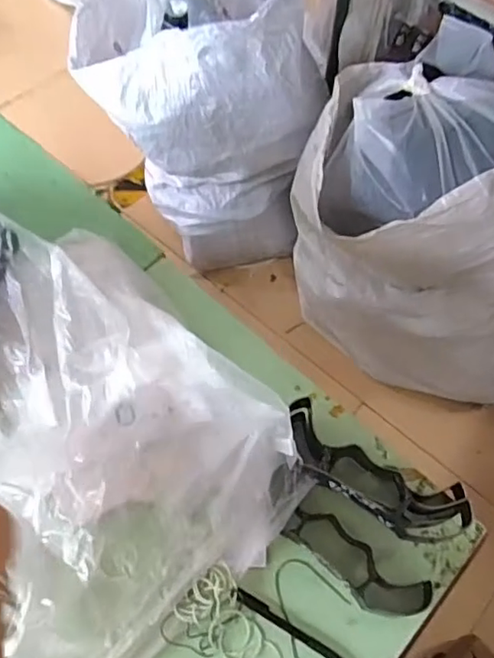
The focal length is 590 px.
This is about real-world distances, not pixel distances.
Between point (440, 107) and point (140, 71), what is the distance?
640mm

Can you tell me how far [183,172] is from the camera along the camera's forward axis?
144.8 cm

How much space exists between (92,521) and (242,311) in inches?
44.06

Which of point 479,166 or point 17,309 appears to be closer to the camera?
point 17,309

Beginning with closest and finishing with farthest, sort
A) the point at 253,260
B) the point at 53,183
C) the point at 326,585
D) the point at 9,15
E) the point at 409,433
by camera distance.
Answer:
1. the point at 326,585
2. the point at 53,183
3. the point at 409,433
4. the point at 253,260
5. the point at 9,15

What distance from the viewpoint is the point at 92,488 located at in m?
0.613

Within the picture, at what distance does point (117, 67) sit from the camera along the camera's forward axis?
1.308 m

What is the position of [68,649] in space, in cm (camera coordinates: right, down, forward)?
(-16.7, 30.1, 55.4)

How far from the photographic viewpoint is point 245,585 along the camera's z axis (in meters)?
0.593

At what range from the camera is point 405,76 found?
1185 mm

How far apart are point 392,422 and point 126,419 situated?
37.90 inches

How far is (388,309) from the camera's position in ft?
4.494

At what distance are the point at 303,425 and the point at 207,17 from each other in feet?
3.123

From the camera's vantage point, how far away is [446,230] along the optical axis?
115.8 centimetres

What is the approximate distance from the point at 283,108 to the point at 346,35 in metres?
0.422

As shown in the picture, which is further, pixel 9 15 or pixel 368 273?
pixel 9 15

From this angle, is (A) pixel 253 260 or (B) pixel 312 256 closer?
(B) pixel 312 256

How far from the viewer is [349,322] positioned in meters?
1.437

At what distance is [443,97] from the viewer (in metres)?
1.139

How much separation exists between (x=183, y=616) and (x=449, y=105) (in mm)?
1017

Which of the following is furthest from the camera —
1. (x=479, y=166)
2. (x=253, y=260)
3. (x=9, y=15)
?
(x=9, y=15)

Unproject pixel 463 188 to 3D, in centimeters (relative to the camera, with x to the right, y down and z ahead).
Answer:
(41.1, -26.7, 110.2)

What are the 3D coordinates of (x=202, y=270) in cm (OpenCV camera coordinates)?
(-12.1, -16.2, 164.4)
